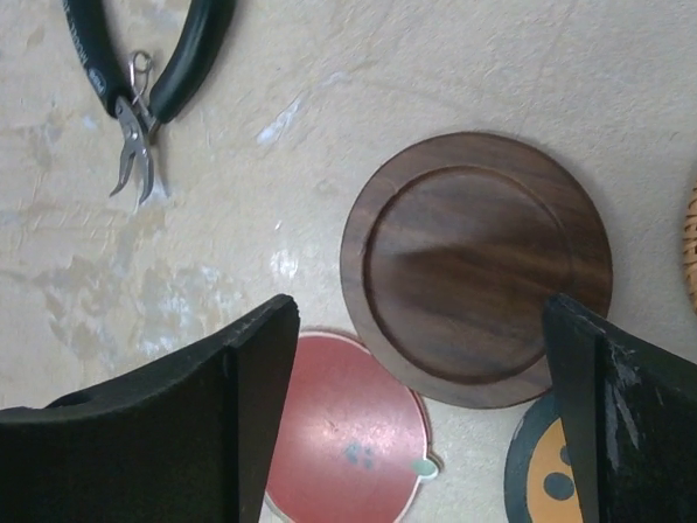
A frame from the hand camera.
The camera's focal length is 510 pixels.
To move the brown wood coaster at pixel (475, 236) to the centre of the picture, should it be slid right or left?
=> Left.
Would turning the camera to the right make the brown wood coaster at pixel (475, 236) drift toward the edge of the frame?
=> No.
